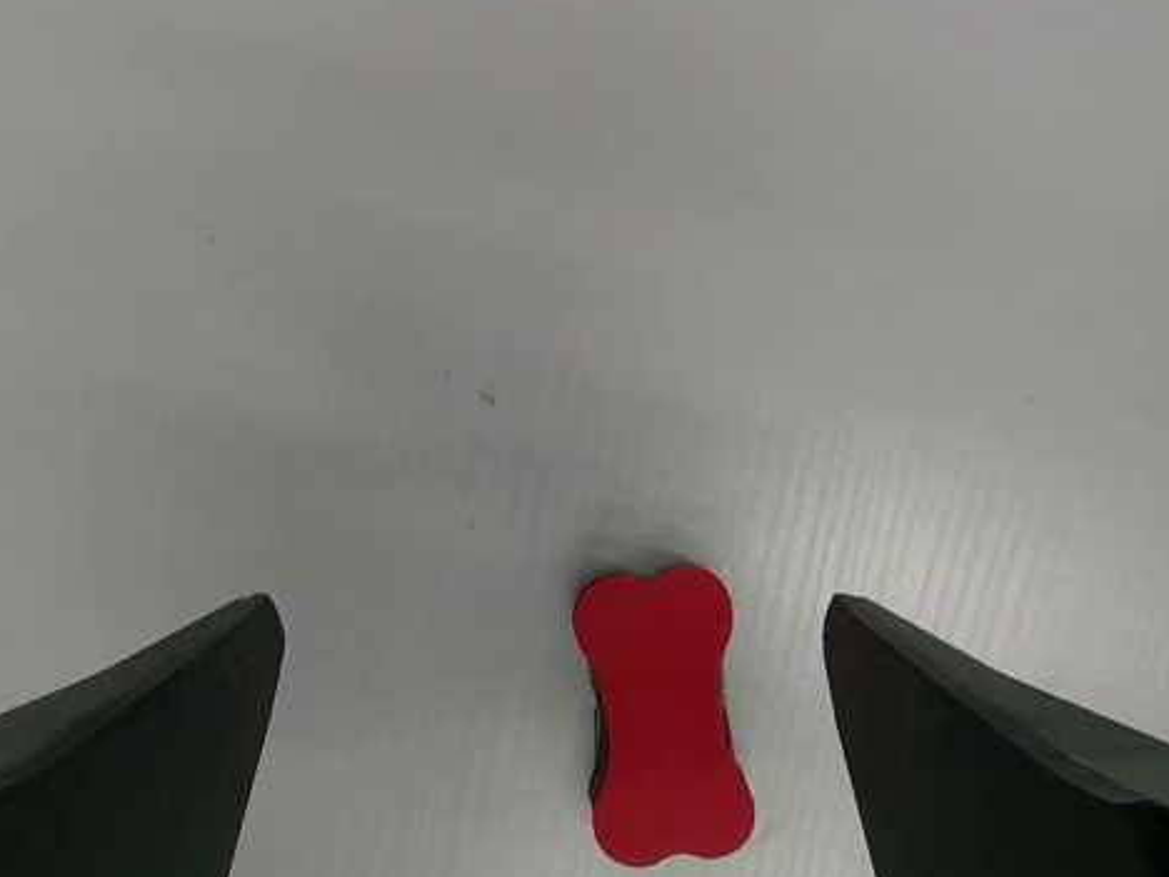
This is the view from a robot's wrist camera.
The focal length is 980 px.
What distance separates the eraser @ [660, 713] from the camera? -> 24.0 cm
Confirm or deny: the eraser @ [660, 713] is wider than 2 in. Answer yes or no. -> no
